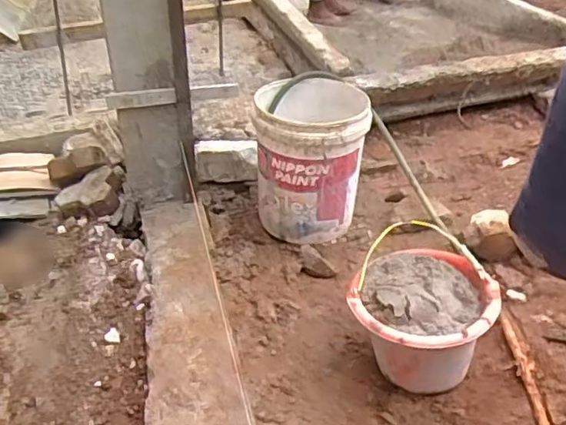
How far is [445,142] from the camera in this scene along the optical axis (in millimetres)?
1905

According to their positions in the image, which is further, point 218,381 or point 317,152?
point 317,152

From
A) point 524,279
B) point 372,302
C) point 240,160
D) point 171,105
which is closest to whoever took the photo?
point 372,302

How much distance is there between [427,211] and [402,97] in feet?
1.712

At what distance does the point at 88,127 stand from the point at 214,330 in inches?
39.45

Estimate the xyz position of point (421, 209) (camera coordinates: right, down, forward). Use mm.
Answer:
(370, -7, 1569)

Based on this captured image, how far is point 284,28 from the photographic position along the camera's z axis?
96.68 inches

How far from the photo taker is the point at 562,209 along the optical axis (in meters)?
0.235

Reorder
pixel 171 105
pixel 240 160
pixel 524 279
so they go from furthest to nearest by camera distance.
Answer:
pixel 240 160 > pixel 171 105 > pixel 524 279

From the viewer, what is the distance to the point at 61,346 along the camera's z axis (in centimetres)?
130.7

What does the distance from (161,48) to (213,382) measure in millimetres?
760

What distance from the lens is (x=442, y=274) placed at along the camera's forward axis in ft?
3.764

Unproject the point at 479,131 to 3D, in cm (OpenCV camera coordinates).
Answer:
(64.5, -26.6, 193.2)

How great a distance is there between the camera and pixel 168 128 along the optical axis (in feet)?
5.022

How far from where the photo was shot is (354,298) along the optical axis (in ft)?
3.685

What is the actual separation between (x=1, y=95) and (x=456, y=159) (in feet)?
5.389

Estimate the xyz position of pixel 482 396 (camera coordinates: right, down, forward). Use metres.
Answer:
(0.378, 0.349, 1.115)

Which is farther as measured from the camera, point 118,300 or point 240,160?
point 240,160

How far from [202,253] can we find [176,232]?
0.343ft

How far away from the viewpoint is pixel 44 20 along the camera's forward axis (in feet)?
8.372

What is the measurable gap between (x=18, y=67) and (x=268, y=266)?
158.4 cm

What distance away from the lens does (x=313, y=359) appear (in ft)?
4.025
